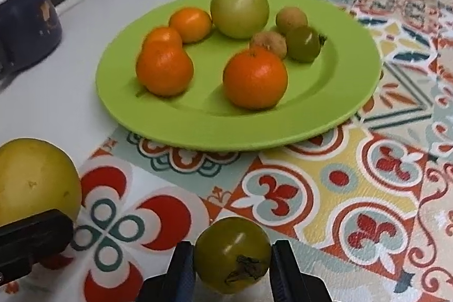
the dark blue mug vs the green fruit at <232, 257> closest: green fruit
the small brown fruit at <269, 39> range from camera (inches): 8.7
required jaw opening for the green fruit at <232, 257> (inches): 1.1
